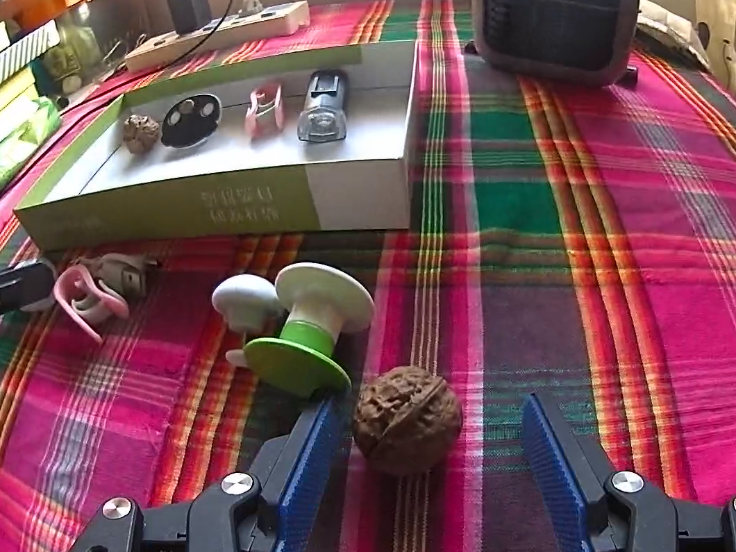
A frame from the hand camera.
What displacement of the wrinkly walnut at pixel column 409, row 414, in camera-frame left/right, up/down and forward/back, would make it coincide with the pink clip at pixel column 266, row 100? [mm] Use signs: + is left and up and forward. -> [+101, +157, +142]
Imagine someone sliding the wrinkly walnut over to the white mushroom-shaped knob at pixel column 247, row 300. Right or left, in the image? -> left
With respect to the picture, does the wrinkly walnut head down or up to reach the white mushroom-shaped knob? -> up
